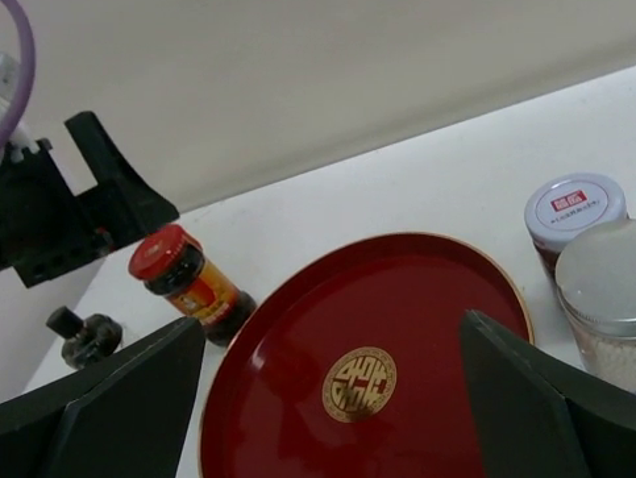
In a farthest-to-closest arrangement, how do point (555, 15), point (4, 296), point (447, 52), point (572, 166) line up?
point (4, 296)
point (447, 52)
point (555, 15)
point (572, 166)

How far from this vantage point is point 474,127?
23.72 inches

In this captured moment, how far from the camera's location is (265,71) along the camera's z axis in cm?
67.6

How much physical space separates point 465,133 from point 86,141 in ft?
1.343

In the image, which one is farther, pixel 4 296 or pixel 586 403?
pixel 4 296

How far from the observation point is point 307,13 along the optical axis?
0.605 meters

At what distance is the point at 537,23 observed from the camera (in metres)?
0.554

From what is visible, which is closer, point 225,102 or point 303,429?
point 303,429

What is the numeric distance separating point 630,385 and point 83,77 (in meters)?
0.759

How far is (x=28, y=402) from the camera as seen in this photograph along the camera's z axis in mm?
88

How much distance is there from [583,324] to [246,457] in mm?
320

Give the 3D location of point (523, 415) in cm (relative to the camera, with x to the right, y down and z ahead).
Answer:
(3.8, 3.3, 9.2)

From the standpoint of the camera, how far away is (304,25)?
0.616 meters

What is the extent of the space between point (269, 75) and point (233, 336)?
1.114 ft

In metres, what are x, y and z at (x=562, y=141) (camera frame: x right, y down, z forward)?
(0.246, -0.098, 0.509)

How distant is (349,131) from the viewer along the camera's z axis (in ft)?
2.351

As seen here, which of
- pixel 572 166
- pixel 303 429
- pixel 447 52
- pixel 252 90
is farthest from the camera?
pixel 252 90

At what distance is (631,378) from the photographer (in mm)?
226

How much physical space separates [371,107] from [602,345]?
51.3cm

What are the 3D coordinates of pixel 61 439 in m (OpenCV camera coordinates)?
(-0.038, 0.030, 0.078)

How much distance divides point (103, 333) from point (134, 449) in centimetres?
44.6

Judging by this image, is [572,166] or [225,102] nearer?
[572,166]

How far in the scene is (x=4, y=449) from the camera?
6.6cm
